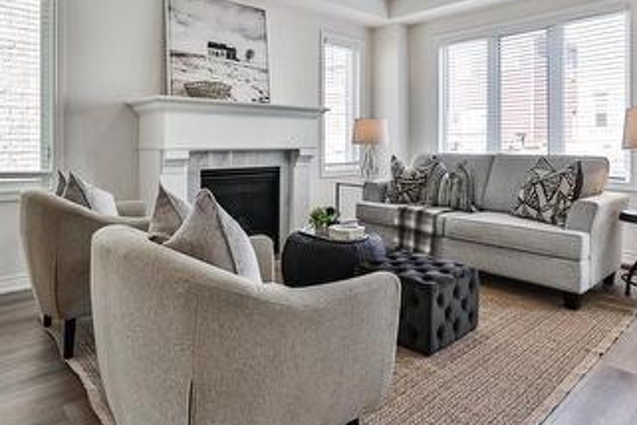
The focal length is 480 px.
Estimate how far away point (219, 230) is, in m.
1.354
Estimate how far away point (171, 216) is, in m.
1.556
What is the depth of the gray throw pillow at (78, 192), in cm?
252.5
